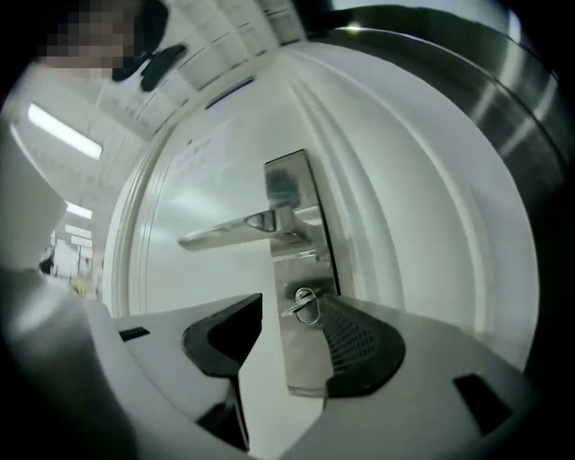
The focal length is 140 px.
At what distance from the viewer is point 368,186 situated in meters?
0.113

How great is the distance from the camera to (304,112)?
0.585 feet

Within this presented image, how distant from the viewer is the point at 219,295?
0.174 meters

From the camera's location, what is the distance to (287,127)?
21.9 cm

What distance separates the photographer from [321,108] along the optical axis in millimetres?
161

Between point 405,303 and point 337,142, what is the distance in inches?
6.90

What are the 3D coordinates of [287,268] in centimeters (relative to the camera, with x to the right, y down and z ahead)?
(-0.3, 4.3, 14.6)

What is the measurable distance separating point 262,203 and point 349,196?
11.8 cm

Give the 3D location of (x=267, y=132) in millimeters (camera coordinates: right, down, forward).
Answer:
(-45, -193, 234)

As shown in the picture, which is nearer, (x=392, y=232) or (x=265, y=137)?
(x=392, y=232)

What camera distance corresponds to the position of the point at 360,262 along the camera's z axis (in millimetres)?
107

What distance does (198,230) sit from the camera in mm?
225

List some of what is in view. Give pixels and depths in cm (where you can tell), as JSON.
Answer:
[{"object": "small silver key", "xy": [305, 307], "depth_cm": 12.7}, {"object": "metal plate", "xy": [296, 360]}]

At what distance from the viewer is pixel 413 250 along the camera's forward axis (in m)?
0.083

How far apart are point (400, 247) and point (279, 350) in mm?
168

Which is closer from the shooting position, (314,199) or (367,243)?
(367,243)

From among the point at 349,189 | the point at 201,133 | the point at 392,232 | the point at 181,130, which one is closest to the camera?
the point at 392,232

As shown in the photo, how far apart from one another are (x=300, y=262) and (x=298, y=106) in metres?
0.309
